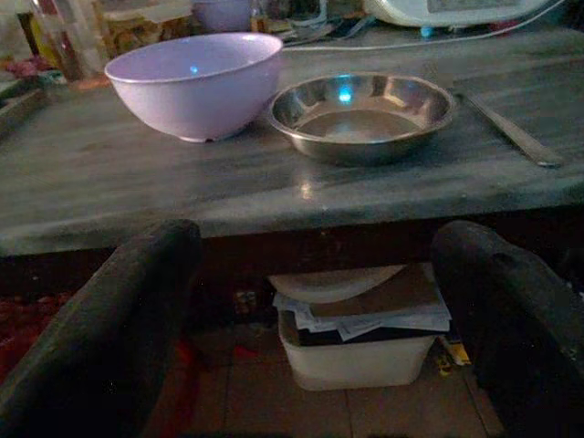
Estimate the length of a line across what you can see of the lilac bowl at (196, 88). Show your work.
True span ≈ 12.3 cm
Opposite edges: (123, 100), (277, 76)
Span in pixels = √((277 - 123)² + (100 - 76)²) = 156 px
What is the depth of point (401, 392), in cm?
80.2
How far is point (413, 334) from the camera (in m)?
0.678
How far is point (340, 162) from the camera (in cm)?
26.5
